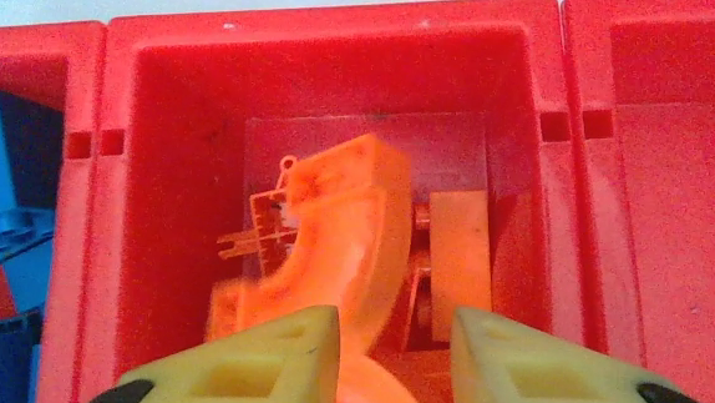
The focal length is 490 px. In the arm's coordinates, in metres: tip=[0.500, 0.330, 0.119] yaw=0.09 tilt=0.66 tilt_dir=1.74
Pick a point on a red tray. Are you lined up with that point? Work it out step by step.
Red tray: at (329, 30)
Going straight down, the gripper lands at: (406, 298)
Error right in the image ≈ -0.019 m
Error up in the image ≈ 0.071 m
Image right, in the arm's axes = (cos(yaw), sin(yaw)) = (cos(0.09), sin(0.09)) = (0.996, 0.090)
Image up, in the arm's axes = (-sin(yaw), cos(yaw)) = (-0.090, 0.996)
Move = error right × image right + error up × image up = -0.019 × (0.996, 0.090) + 0.071 × (-0.090, 0.996) = (-0.025, 0.069) m
Goal = tip + move = (0.500, 0.330) + (-0.025, 0.069) = (0.475, 0.399) m
Length of the move = √((-0.025)² + 0.069²) = 0.073 m
Lined up (within 0.02 m)? 0.073 ≥ 0.02, so no
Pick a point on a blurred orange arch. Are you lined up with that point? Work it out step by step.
Blurred orange arch: at (354, 228)
Going straight down, the gripper lands at: (406, 298)
Error right in the image ≈ -0.014 m
Error up in the image ≈ 0.020 m
Image right, in the arm's axes = (cos(yaw), sin(yaw)) = (cos(0.09), sin(0.09)) = (0.996, 0.090)
Image up, in the arm's axes = (-sin(yaw), cos(yaw)) = (-0.090, 0.996)
Move = error right × image right + error up × image up = -0.014 × (0.996, 0.090) + 0.020 × (-0.090, 0.996) = (-0.016, 0.019) m
Goal = tip + move = (0.500, 0.330) + (-0.016, 0.019) = (0.484, 0.349) m
Length of the move = √((-0.016)² + 0.019²) = 0.025 m
Lined up (within 0.02 m)? 0.025 ≥ 0.02, so no
